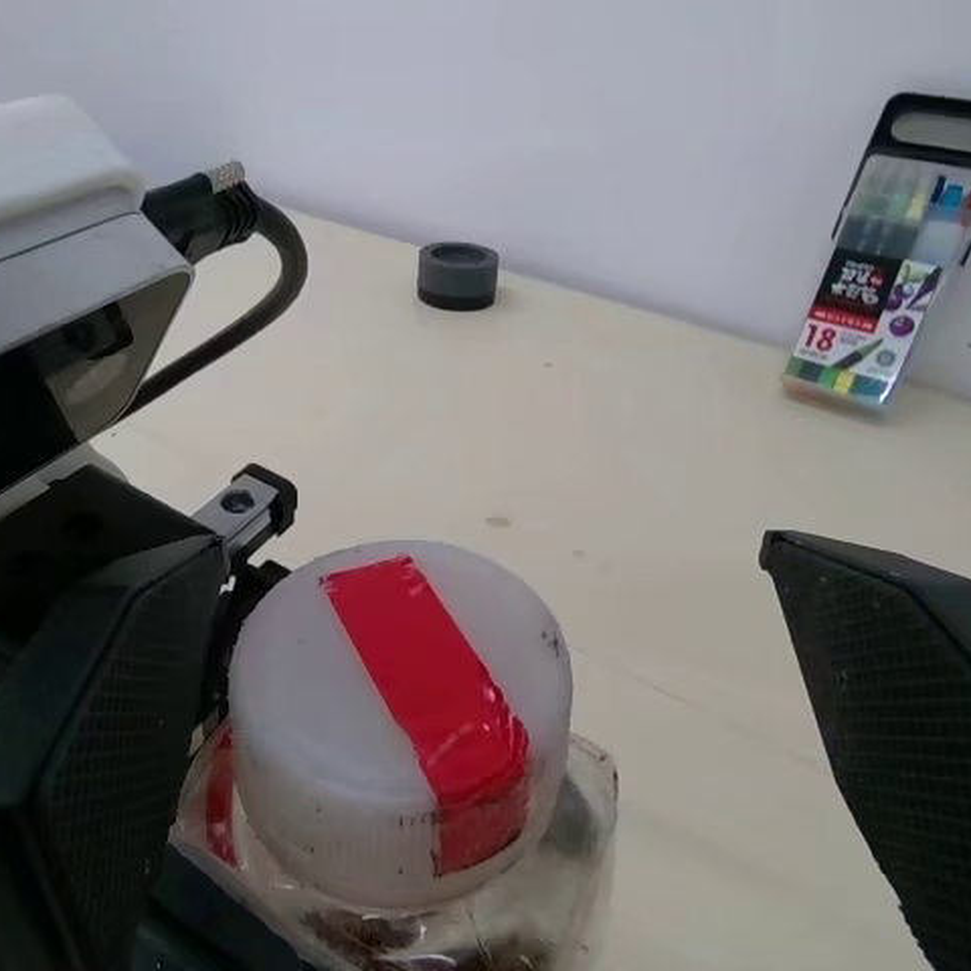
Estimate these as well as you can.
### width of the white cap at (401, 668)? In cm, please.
3.8

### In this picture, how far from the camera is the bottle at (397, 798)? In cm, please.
8.2

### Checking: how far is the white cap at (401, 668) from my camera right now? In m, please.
0.092

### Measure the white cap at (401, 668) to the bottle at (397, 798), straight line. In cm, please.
1.5

